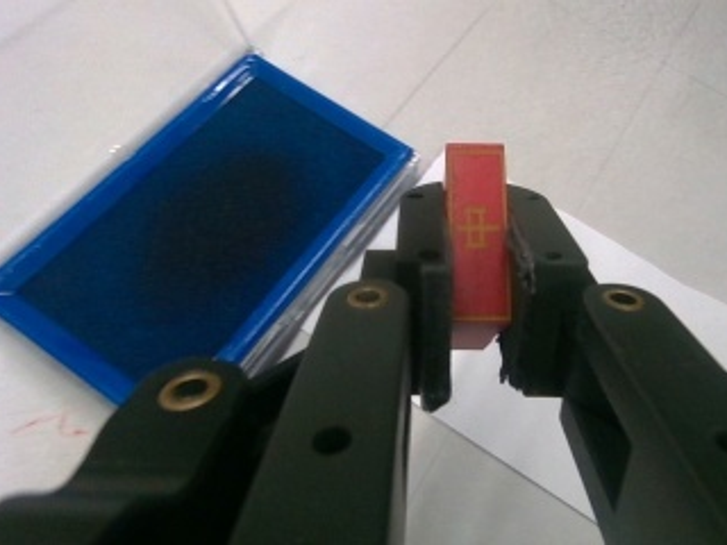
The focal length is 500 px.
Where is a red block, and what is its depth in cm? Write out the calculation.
Pixel: (475, 182)
Edge pixels: (474, 143), (483, 349)
Size in pixels = sqrt((483 - 474)**2 + (349 - 143)**2) = 206 px
Actual size ~ 4.5 cm
Distance from the camera = focal length * actual size / size in pixels = 500 * 4.5 / 206 = 10.9 cm
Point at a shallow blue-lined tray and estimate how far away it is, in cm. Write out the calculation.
Pixel: (162, 278)
Edge pixels: (68, 365), (356, 118)
Size in pixels = sqrt((356 - 68)**2 + (365 - 118)**2) = 379 px
Actual size ~ 13.1 cm
Distance from the camera = focal length * actual size / size in pixels = 500 * 13.1 / 379 = 17.3 cm
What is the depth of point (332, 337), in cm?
7.0
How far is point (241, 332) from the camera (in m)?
0.16
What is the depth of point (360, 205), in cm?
18.4
